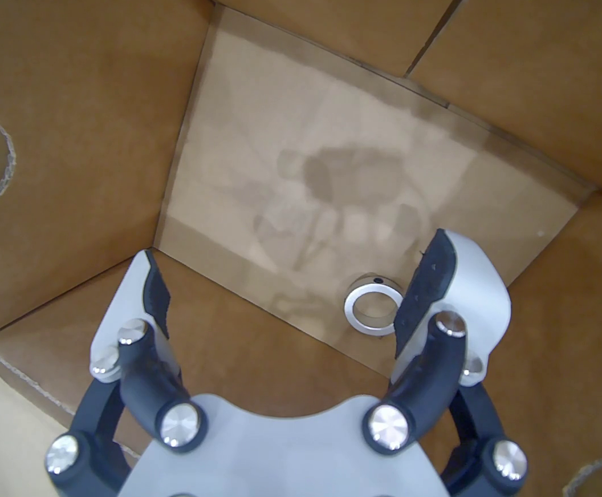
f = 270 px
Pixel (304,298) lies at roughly 25 cm from the camera.
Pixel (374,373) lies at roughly 26 cm from the camera.
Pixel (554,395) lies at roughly 14 cm from the camera.
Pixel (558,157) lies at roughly 16 cm from the camera.
